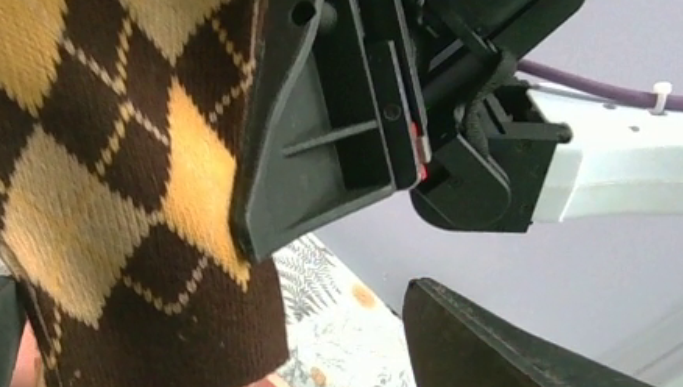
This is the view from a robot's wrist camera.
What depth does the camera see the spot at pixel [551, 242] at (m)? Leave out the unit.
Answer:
0.832
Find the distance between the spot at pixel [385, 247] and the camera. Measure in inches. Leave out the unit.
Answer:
35.2
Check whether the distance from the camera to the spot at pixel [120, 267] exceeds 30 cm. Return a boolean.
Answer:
False
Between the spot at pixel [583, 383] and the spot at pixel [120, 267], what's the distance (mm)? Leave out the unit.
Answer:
98
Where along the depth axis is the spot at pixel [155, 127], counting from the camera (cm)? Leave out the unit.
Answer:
14.0
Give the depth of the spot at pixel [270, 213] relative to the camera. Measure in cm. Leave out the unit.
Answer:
17.8
